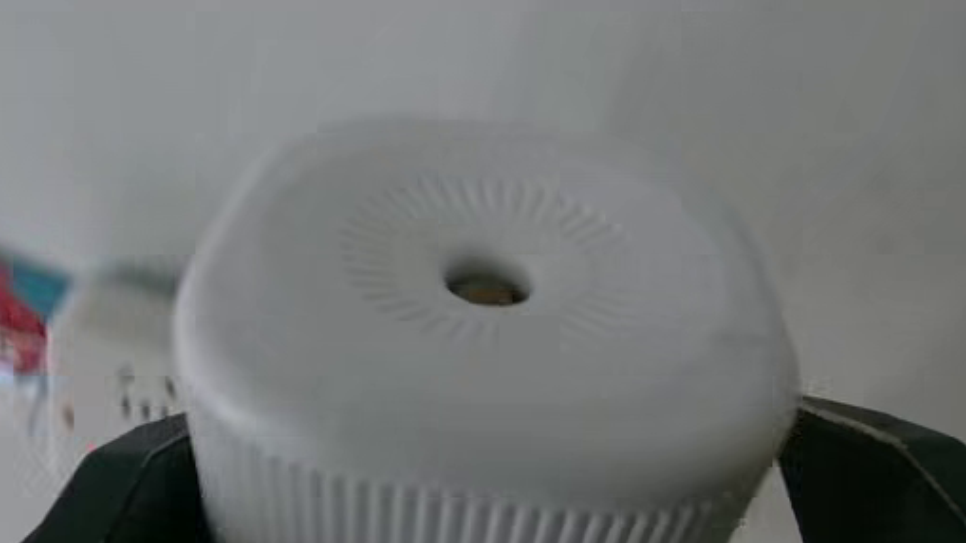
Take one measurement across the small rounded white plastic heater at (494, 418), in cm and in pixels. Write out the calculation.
True span ≈ 5.5 cm
Edge pixels: (179, 366), (769, 464)
Span in the image = √((769 - 179)² + (464 - 366)²) = 598 px
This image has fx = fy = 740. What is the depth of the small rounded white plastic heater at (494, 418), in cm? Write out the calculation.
Distance = focal length · true span / span in the image = 740 · 5.5 / 598 = 6.8 cm
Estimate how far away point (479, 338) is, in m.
0.069
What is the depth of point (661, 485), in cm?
6.3
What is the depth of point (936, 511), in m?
0.068
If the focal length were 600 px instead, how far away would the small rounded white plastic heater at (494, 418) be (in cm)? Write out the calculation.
Distance = focal length · true span / span in the image = 600 · 5.5 / 598 = 5.5 cm
